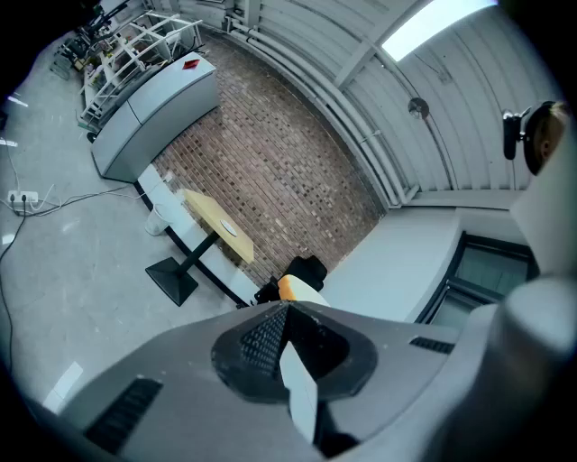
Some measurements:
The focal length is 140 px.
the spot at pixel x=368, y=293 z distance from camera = 1.243 m
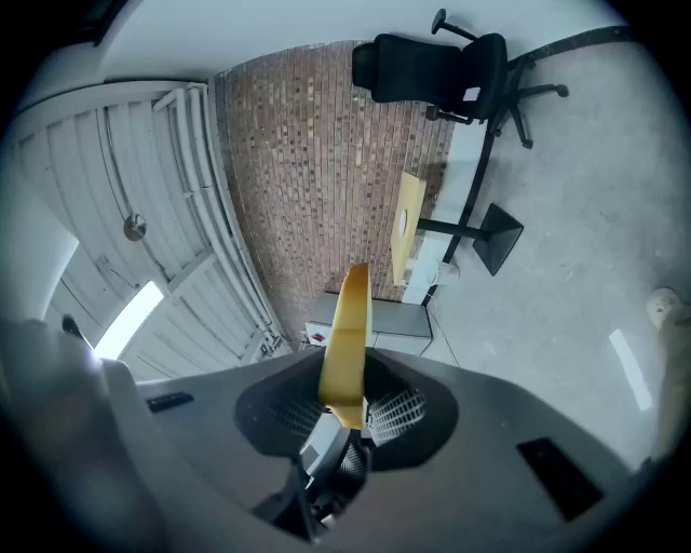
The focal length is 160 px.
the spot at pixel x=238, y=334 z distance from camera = 2.642 m
